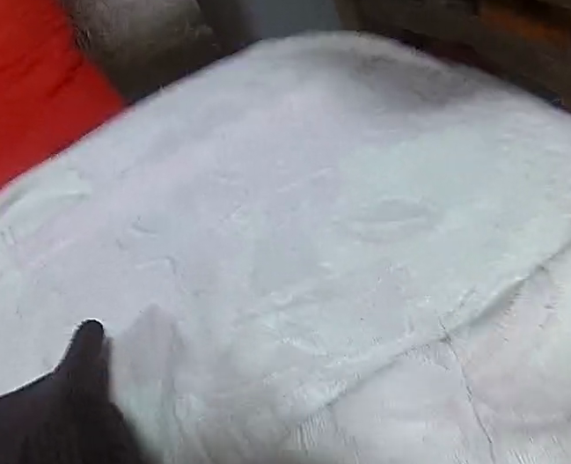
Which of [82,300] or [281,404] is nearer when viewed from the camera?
[281,404]

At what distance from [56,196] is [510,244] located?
16.43 inches

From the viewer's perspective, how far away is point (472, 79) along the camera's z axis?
0.350 m

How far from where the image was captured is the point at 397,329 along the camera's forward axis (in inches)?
8.19

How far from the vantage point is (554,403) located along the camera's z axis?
6.21 inches

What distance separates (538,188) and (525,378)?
10.8cm

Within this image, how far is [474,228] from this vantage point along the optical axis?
236 millimetres

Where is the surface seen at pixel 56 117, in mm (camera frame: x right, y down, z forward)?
(-311, -180, 718)

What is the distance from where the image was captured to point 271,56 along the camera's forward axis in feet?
1.783

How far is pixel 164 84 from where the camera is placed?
96.9 centimetres

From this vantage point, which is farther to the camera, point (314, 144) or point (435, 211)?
point (314, 144)

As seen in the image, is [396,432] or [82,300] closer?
[396,432]

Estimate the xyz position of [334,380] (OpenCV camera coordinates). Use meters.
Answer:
(0.019, 0.055, 0.199)

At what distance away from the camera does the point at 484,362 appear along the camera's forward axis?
0.594 ft

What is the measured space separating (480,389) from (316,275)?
0.101 meters

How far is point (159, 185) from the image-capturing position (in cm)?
41.0

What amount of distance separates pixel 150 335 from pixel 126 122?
365mm

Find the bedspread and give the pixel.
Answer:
[499,335]
